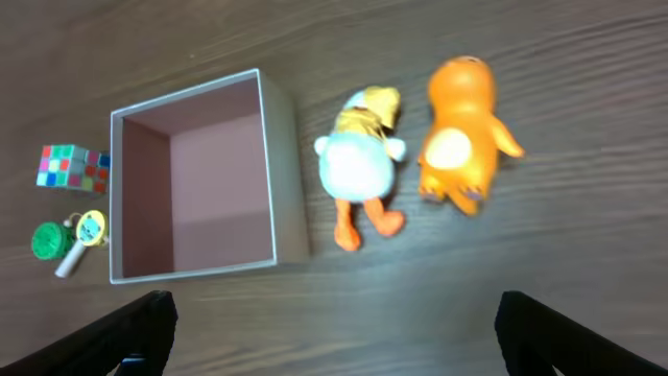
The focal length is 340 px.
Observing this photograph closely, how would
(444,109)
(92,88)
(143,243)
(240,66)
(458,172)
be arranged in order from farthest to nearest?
1. (92,88)
2. (240,66)
3. (143,243)
4. (444,109)
5. (458,172)

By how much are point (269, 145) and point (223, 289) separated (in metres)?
0.199

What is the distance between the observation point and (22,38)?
605mm

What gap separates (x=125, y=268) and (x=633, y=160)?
51.6 centimetres

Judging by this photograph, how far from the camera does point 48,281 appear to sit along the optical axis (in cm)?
49.4

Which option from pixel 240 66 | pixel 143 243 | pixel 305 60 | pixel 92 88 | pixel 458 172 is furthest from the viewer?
pixel 92 88

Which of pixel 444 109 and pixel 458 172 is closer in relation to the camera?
pixel 458 172

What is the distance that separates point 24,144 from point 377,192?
60.7cm

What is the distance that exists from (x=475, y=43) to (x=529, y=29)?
0.178ft

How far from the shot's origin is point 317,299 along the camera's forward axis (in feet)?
1.227

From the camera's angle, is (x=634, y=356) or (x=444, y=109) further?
(x=444, y=109)

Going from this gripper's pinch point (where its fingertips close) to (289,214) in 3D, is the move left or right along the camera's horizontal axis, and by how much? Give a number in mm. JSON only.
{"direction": "left", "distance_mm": 42}

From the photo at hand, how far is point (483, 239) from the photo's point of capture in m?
0.335

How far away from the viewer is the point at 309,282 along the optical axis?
0.379 m

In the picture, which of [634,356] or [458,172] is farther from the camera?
[458,172]

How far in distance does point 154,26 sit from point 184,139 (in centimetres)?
20.2

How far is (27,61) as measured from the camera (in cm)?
59.1

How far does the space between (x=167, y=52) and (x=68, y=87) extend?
0.199 metres

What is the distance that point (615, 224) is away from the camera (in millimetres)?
305

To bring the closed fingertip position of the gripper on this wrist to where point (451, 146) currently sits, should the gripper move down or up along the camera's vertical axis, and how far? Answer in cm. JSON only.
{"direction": "up", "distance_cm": 6.9}

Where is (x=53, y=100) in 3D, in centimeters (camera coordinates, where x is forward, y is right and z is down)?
(55.5, -45.9, -14.2)

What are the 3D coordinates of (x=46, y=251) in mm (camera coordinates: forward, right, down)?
(476, -404, 92)

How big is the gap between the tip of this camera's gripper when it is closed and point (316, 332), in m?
0.301

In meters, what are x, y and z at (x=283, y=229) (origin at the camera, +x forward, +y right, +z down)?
(0.324, -0.045, 0.041)

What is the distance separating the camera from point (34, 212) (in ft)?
1.722

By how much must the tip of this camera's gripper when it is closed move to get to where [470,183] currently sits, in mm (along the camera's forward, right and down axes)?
(187, 116, -38)

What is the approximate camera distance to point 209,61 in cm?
47.2
